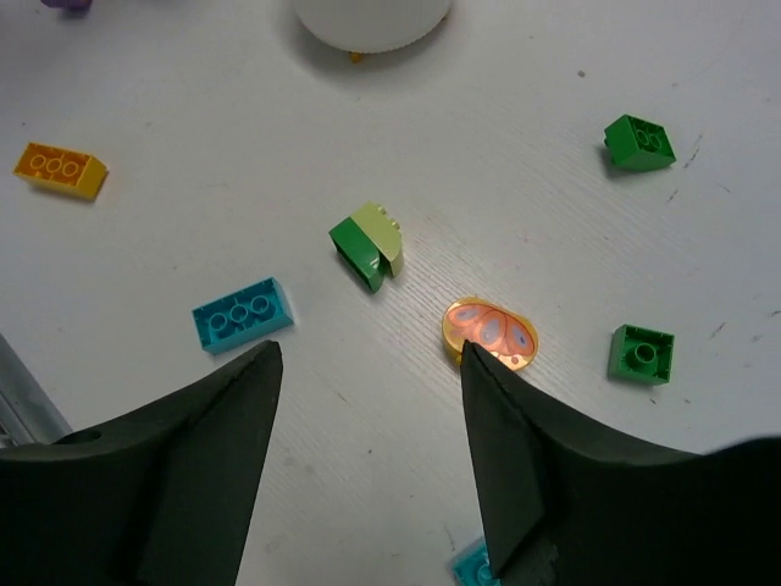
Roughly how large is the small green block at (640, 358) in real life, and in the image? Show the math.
Actual span ≈ 3.4 cm
Endpoints: (637, 381), (646, 329)
Span in pixels = √((646 − 637)² + (381 − 329)²) = 53 px
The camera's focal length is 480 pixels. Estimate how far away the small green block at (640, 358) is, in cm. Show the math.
Distance = focal length × actual span / span in pixels = 480 × 3.4 / 53 = 30.8 cm
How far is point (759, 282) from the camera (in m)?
0.332
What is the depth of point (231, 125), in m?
0.413
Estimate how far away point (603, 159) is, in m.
0.370
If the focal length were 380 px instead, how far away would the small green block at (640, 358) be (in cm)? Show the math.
Distance = focal length × actual span / span in pixels = 380 × 3.4 / 53 = 24.4 cm
